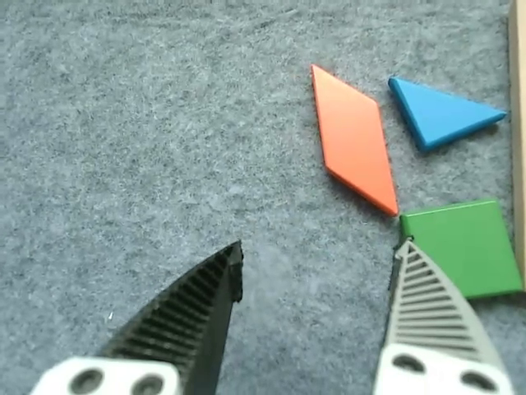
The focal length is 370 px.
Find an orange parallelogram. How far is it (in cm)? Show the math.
Position in the image: (349, 119)
Opposite edges: (322, 146), (383, 134)
Size in pixels = √((383 - 322)² + (146 - 134)²) = 62 px
True size ≈ 2.5 cm
Distance = focal length · true size / size in pixels = 370 · 2.5 / 62 = 14.9 cm
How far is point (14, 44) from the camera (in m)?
0.210
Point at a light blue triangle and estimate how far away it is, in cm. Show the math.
Position in the image: (439, 117)
Opposite edges: (431, 149), (448, 94)
Size in pixels = √((448 - 431)² + (149 - 94)²) = 58 px
True size ≈ 2.3 cm
Distance = focal length · true size / size in pixels = 370 · 2.3 / 58 = 14.7 cm
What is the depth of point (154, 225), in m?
0.171
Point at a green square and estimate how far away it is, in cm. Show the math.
Position in the image: (463, 236)
Opposite edges: (452, 205), (469, 297)
Size in pixels = √((469 - 452)² + (297 - 205)²) = 94 px
True size ≈ 3.3 cm
Distance = focal length · true size / size in pixels = 370 · 3.3 / 94 = 13.0 cm
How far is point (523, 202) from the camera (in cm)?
13.6
